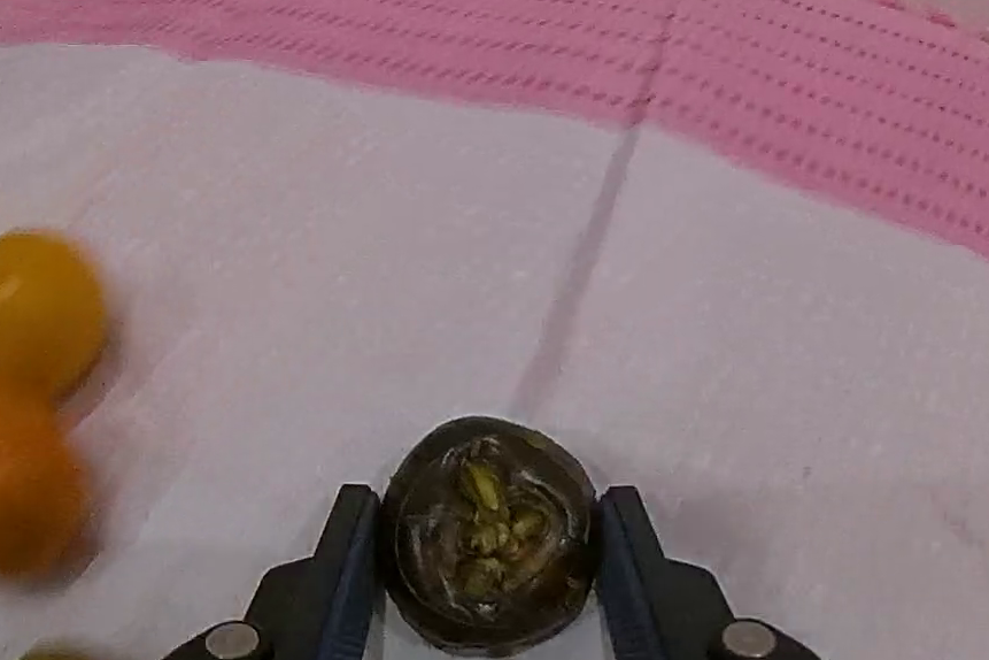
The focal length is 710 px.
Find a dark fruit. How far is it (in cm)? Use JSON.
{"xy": [487, 550], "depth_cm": 11.2}
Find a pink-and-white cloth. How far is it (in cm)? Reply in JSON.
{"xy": [979, 368], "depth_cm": 17.5}
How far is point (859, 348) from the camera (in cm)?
17.7
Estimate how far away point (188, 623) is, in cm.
13.0
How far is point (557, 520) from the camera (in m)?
0.115
